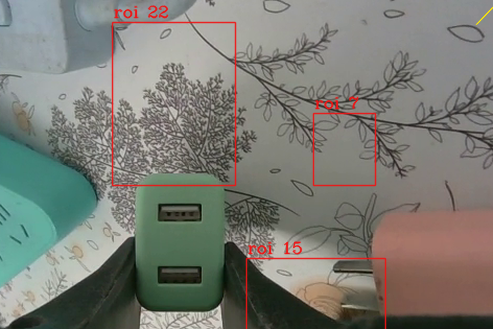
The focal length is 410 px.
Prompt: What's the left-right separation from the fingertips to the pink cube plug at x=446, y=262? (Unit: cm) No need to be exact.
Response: 6 to the right

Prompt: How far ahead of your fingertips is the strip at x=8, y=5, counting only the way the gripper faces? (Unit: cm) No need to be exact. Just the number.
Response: 7

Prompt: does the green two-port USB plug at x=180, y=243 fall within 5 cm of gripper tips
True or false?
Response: True

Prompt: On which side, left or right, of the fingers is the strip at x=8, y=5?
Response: left

